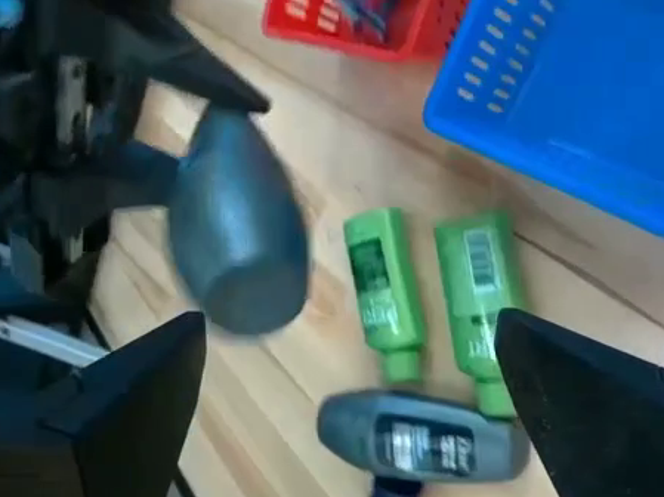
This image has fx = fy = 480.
- distance camera to the red basket seen at (303,18): 0.298 metres
- wrist-cam fingertip alignment to the blue slotted plastic basket seen at (615,89): 0.122 metres to the right / 0.050 metres up
- gripper-frame vertical shift to the red basket seen at (303,18): 0.089 metres up
- the green tube seen at (473,240) left/right from fingers: 0.066 metres to the right
- estimated depth of the green tube seen at (473,240): 0.233 metres
- forward distance from the gripper tips along the gripper's axis to the blue slotted plastic basket seen at (615,89): 0.126 metres
